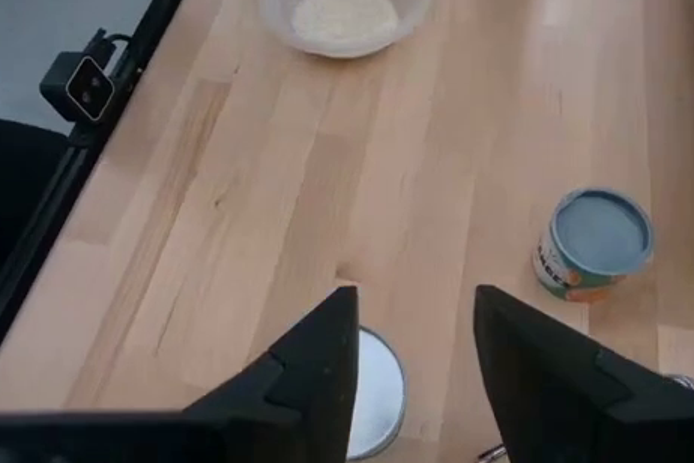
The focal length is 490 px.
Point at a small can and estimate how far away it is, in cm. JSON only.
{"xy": [595, 245], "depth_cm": 32.1}
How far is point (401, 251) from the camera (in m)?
0.380
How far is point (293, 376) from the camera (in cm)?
6.5
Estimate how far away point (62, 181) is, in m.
0.419
